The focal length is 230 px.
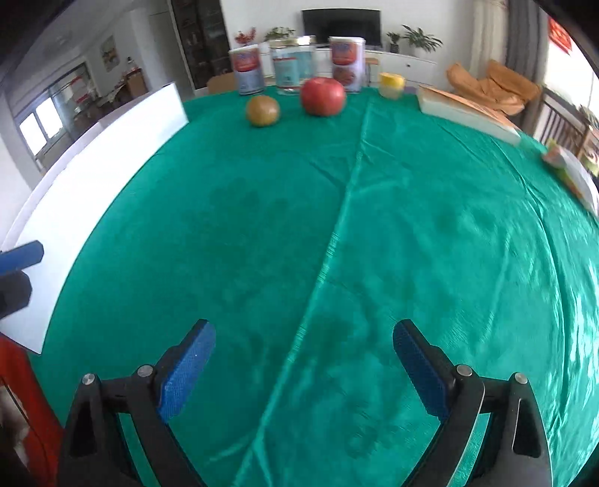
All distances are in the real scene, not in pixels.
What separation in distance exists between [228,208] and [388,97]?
370mm

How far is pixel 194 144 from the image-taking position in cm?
28.8

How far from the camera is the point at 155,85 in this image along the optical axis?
2592mm

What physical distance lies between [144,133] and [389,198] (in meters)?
0.382

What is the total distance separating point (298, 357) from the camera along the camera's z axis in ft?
0.396

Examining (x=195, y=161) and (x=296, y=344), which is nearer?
(x=296, y=344)

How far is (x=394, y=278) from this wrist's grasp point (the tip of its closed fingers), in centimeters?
6.3

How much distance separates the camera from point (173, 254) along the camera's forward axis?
0.172 meters

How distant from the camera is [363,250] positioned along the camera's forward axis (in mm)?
156

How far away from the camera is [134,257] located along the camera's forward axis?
177 mm

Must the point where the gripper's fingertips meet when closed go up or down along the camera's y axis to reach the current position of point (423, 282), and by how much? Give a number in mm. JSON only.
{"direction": "up", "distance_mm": 20}

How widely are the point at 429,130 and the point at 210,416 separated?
15.40 inches

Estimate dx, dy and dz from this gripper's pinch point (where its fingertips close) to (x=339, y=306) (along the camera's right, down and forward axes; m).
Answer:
(0.021, -0.008, 0.006)

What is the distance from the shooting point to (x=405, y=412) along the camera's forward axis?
9.5cm

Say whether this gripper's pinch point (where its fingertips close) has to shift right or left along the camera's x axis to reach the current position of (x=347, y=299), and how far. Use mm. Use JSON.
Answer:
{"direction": "right", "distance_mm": 26}

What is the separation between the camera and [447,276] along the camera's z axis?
0.137m

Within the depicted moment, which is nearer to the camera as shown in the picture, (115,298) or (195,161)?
(115,298)

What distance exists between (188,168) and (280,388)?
26.2 cm

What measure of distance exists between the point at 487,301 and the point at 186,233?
24.6 cm

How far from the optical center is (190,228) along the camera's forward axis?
0.186 m

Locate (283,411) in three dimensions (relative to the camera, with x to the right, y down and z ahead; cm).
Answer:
(-1.0, 8.2, 10.4)

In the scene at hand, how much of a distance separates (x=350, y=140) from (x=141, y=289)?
0.263 meters

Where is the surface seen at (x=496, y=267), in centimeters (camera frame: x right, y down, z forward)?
(15.3, 0.7, 13.4)

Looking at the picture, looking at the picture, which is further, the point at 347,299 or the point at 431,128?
the point at 431,128

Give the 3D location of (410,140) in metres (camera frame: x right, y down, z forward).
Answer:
(0.132, -0.145, 0.236)

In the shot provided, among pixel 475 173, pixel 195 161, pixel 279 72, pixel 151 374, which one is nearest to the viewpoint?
pixel 151 374

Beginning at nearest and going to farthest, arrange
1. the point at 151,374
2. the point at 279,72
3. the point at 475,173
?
the point at 151,374 < the point at 475,173 < the point at 279,72
